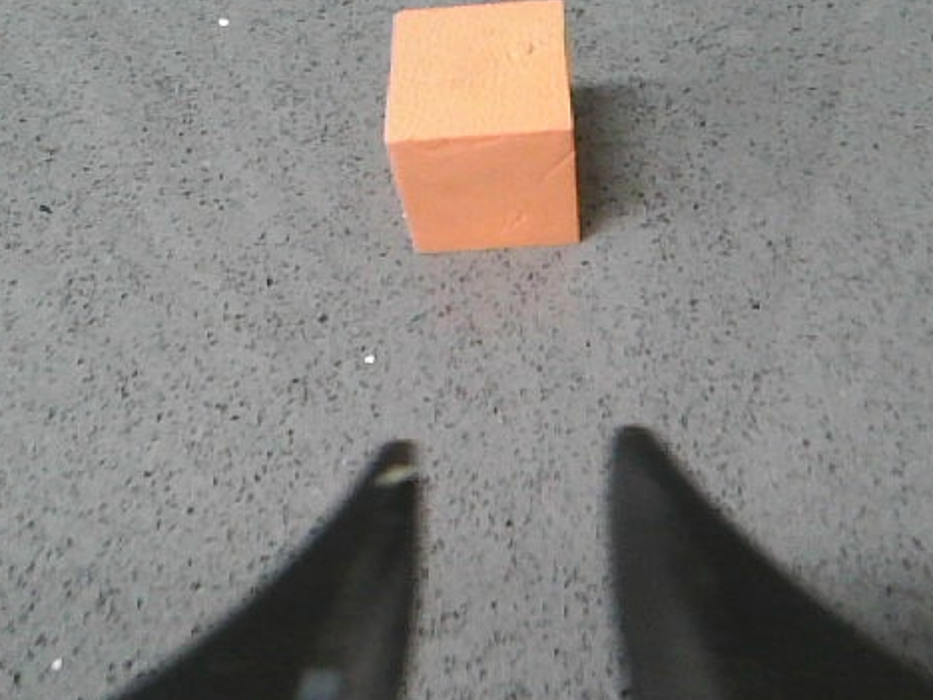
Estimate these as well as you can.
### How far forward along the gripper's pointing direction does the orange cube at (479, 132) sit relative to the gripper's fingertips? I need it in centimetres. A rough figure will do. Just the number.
20

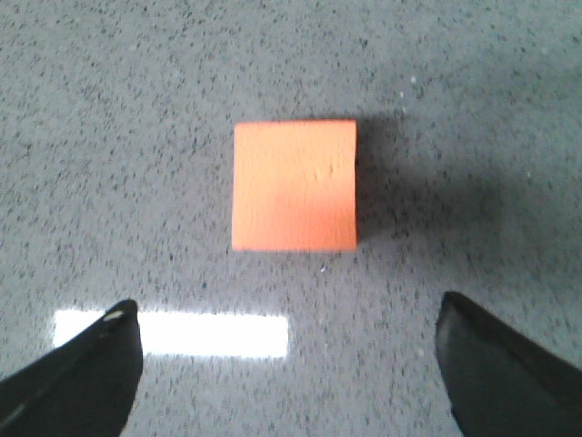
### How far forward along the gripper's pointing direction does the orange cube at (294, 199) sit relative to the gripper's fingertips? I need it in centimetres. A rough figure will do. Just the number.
11

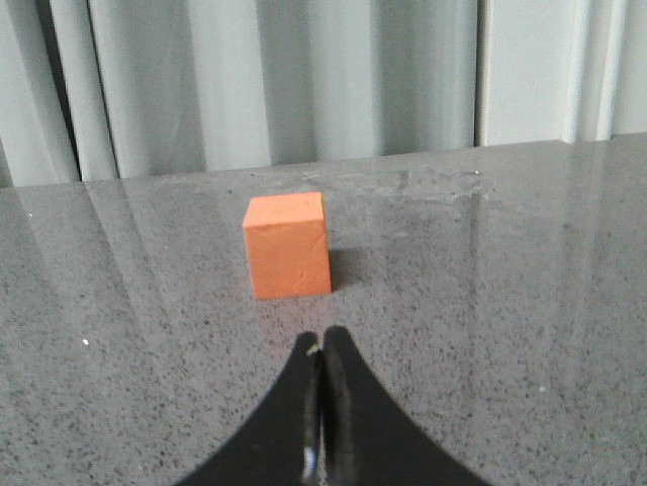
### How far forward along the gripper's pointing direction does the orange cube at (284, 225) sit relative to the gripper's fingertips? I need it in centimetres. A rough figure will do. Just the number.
24

